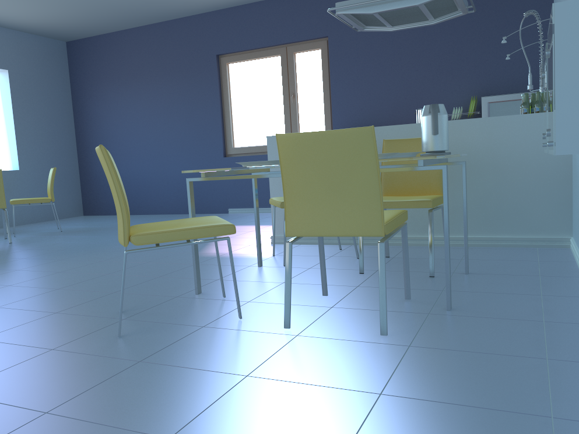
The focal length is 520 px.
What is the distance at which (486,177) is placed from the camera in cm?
319

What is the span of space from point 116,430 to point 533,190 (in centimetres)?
273

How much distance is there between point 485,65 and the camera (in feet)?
16.8

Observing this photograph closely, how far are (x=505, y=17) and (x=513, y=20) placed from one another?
3.3 inches

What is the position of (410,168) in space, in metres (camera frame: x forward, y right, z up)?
(1.97, 0.46, 0.18)

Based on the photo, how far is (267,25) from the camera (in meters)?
6.04

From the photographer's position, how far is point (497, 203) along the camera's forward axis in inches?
125

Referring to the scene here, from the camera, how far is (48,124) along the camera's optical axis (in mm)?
7093

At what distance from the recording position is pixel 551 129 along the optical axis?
5.64 ft

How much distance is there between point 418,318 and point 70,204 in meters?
6.62

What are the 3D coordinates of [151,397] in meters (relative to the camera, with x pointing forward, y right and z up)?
(1.37, -0.37, -0.48)

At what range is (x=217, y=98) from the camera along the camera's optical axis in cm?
644

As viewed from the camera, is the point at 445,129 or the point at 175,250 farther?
the point at 175,250

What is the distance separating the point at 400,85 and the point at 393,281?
353 cm

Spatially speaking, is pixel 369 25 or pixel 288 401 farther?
pixel 369 25

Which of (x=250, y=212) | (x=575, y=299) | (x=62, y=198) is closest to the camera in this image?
(x=575, y=299)

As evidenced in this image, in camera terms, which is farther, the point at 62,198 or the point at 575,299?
the point at 62,198

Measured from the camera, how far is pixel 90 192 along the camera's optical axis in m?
7.52

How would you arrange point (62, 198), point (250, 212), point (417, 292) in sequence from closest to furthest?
point (417, 292), point (250, 212), point (62, 198)

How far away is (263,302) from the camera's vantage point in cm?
226

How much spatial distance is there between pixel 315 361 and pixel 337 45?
4811 mm

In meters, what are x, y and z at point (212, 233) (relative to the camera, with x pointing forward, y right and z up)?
(1.95, -0.29, -0.06)

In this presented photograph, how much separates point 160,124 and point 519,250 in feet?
16.7
